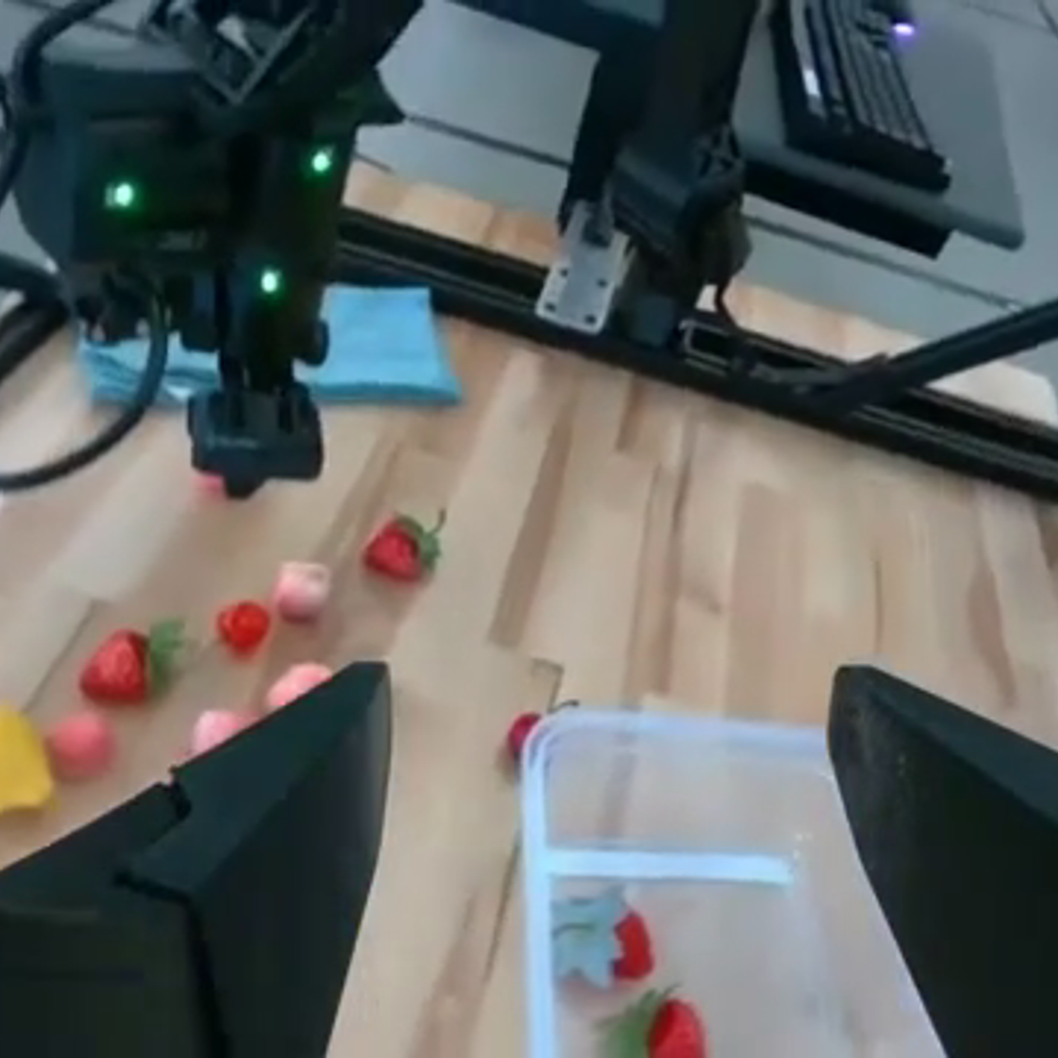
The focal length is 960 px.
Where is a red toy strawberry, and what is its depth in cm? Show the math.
Pixel: (407, 545)
Opposite edges: (365, 546), (439, 546)
Apparent size = 439 − 365 = 74 px
Physical size ≈ 3.9 cm
Depth = focal length × physical size ÷ apparent size = 960 × 3.9 ÷ 74 = 50.6 cm
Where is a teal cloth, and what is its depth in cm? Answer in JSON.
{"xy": [386, 365], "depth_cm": 62.6}
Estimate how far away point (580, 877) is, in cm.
42.3
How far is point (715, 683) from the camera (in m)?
0.52
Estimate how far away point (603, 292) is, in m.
0.68
